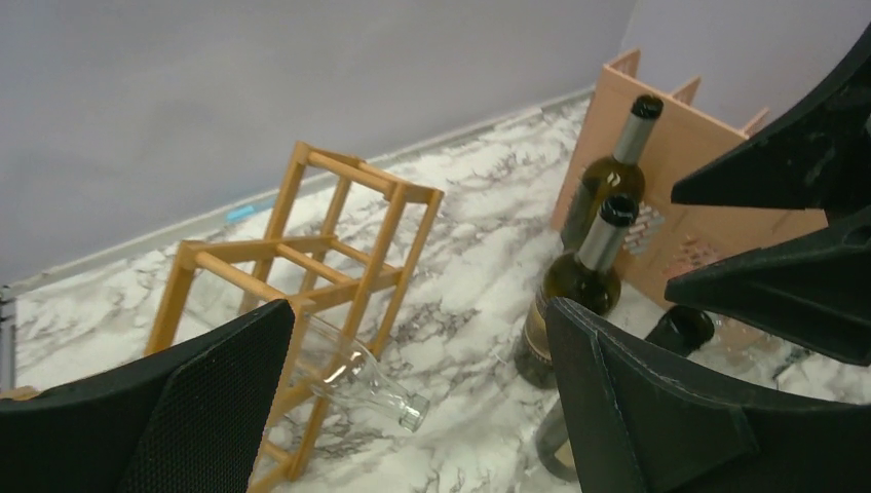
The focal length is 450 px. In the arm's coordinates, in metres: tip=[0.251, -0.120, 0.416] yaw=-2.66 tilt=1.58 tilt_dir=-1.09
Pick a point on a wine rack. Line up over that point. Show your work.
Wine rack: at (213, 257)
Going straight down, the gripper lands: below the image
Offset right in the image ≈ -0.173 m
Offset up in the image ≈ 0.158 m
Image right, in the arm's axes = (cos(yaw), sin(yaw)) = (cos(-2.66), sin(-2.66)) = (-0.886, -0.463)
Image up, in the arm's axes = (-sin(yaw), cos(yaw)) = (0.463, -0.886)
Move = offset right * image right + offset up * image up = -0.173 * (-0.886, -0.463) + 0.158 * (0.463, -0.886) = (0.226, -0.060) m
Goal = tip + move = (0.251, -0.120) + (0.226, -0.060) = (0.477, -0.180) m
Distance to move = sqrt(0.226^2 + (-0.060)^2) = 0.234 m
Already lined up (within 0.02 m)? 0.234 >= 0.02, so no
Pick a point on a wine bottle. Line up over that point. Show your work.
Wine bottle: at (612, 177)
Going straight down, the gripper lands: below the image
Offset right in the image ≈ 0.210 m
Offset up in the image ≈ 0.298 m
Image right, in the arm's axes = (cos(yaw), sin(yaw)) = (cos(-2.66), sin(-2.66)) = (-0.886, -0.463)
Image up, in the arm's axes = (-sin(yaw), cos(yaw)) = (0.463, -0.886)
Move = offset right * image right + offset up * image up = 0.210 * (-0.886, -0.463) + 0.298 * (0.463, -0.886) = (-0.048, -0.361) m
Goal = tip + move = (0.251, -0.120) + (-0.048, -0.361) = (0.203, -0.481) m
Distance to move = sqrt((-0.048)^2 + (-0.361)^2) = 0.364 m
Already lined up (within 0.02 m)? 0.364 >= 0.02, so no
